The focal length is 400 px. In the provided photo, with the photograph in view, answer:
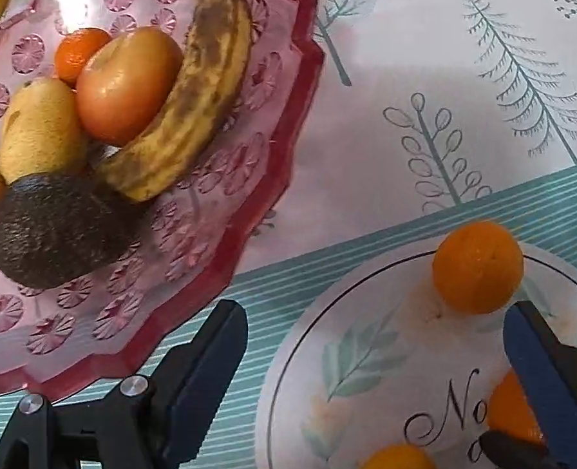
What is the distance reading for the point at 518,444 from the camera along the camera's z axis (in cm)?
12.0

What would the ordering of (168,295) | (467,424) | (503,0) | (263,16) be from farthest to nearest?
(503,0) > (263,16) > (467,424) > (168,295)

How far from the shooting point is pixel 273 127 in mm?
141

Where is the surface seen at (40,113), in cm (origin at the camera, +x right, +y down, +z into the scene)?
(-14.0, -6.0, 18.0)

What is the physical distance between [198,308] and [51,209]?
9.3 centimetres

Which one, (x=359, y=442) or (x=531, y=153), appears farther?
(x=531, y=153)

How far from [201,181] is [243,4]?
0.294 ft

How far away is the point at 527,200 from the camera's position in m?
0.179

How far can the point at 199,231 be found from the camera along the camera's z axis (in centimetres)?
16.0

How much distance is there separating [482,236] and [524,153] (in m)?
0.079

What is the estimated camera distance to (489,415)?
0.468ft

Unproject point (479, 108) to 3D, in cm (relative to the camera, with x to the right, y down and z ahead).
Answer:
(10.7, -7.2, 19.8)

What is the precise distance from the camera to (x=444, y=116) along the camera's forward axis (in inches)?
7.88

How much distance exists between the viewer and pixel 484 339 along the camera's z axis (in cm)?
16.6

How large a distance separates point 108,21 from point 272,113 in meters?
0.181

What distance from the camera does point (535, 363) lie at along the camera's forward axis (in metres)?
0.082

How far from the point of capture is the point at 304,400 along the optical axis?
0.174 meters

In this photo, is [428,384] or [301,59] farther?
[428,384]

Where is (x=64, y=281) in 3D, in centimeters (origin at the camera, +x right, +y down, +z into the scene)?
(-11.2, 2.4, 17.3)

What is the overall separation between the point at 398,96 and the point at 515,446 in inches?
7.38

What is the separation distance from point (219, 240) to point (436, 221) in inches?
4.36

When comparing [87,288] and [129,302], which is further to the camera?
[87,288]

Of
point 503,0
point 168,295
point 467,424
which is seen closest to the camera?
point 168,295
